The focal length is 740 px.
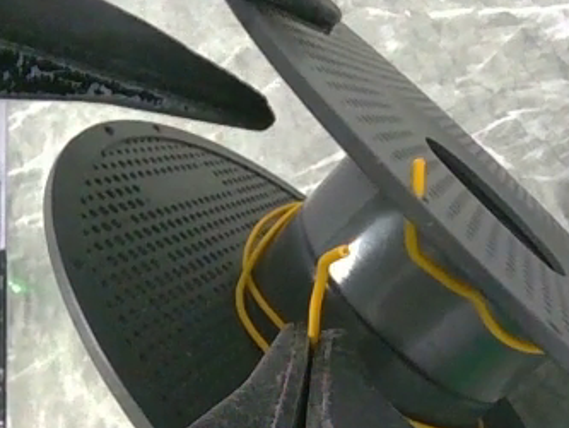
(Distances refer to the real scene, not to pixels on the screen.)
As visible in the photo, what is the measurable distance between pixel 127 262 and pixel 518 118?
0.22m

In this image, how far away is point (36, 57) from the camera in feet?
0.44

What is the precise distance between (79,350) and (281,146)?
0.19 m

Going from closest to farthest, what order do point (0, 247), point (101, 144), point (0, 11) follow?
point (0, 11), point (101, 144), point (0, 247)

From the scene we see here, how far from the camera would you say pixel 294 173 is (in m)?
0.41

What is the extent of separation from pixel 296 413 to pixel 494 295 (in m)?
0.04

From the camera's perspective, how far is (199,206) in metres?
0.22

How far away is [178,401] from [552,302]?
0.261 ft

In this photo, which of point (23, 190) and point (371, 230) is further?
point (23, 190)

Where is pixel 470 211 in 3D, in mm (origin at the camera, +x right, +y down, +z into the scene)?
(34, 0, 132)

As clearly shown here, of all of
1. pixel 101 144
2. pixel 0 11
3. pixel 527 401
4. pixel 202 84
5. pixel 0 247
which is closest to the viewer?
pixel 0 11

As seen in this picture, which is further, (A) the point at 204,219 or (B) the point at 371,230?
(A) the point at 204,219

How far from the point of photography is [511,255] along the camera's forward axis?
130 millimetres

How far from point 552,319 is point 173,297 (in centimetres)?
9.7

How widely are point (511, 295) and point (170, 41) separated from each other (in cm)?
9.4

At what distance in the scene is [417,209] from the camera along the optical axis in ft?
0.39

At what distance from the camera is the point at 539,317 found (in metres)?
0.11

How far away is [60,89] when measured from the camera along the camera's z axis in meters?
0.14

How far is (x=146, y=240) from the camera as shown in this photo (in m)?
0.19

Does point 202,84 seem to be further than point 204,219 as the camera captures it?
No

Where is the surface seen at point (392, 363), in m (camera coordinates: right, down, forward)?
(0.027, 0.037, 0.180)

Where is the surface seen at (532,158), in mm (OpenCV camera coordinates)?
(110, -25, 323)

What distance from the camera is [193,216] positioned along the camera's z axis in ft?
0.70
